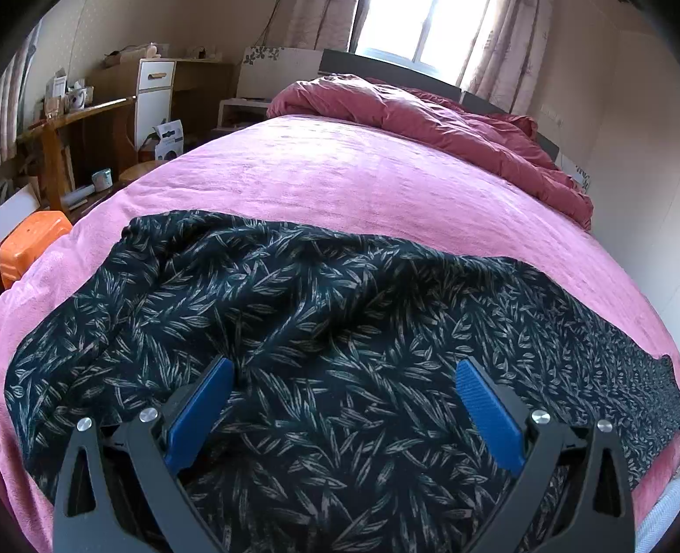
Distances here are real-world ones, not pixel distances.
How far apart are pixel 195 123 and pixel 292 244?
7.011 ft

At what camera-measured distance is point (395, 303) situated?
0.553 ft

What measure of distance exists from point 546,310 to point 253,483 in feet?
0.90

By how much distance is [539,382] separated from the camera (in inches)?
5.92

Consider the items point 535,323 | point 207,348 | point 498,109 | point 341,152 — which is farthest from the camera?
point 498,109

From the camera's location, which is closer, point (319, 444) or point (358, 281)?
point (319, 444)

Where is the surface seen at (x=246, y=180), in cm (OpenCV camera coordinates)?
(-11.3, -11.7, 30.1)

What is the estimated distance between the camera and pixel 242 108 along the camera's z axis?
1.53 meters

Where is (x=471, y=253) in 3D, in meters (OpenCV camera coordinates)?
(0.143, -0.027, 0.272)

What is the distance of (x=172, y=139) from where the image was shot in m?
1.17

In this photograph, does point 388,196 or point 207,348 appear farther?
point 388,196

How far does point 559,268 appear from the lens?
1.090 ft

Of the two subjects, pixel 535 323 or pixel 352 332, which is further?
pixel 535 323

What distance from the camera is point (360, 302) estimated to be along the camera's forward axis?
15.9cm

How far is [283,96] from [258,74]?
1000 mm

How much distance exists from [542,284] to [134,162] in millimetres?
1599

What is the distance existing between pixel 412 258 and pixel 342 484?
0.510 feet

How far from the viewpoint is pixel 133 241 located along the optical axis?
144 mm

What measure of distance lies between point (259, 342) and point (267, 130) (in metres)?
0.60

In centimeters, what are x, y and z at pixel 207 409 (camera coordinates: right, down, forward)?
(-4.8, 4.7, 8.1)

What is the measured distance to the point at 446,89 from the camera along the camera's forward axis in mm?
1500

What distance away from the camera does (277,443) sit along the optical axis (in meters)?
0.09

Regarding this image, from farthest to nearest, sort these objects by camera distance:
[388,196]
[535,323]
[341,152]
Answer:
1. [341,152]
2. [388,196]
3. [535,323]
